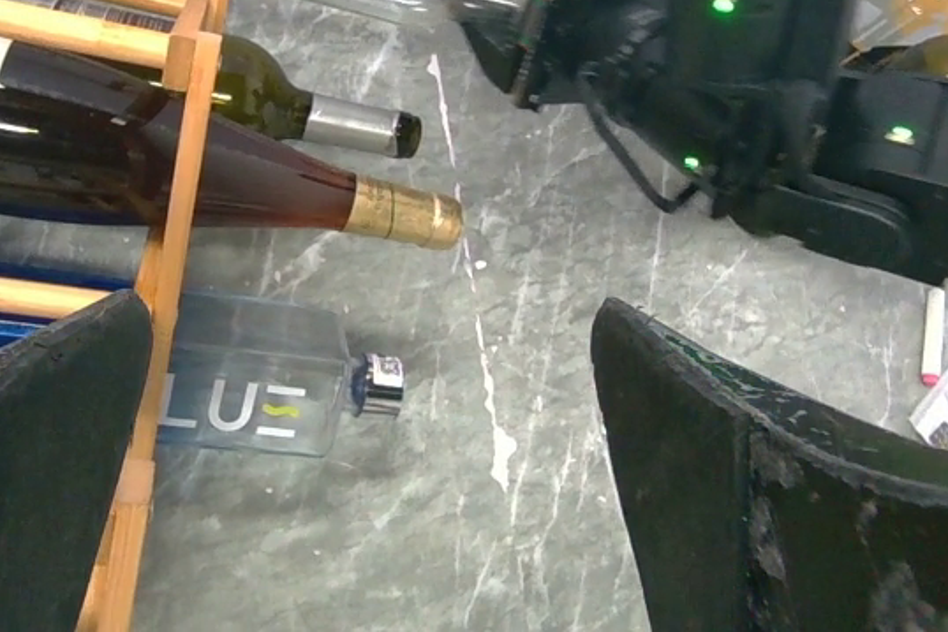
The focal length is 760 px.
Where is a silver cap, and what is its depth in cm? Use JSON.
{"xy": [377, 377], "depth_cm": 39.3}
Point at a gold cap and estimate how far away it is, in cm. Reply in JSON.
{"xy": [399, 213], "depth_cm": 37.4}
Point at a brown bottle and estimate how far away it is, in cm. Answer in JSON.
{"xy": [46, 146], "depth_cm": 31.0}
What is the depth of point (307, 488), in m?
0.445
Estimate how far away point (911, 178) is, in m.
0.291
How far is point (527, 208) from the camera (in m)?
0.573
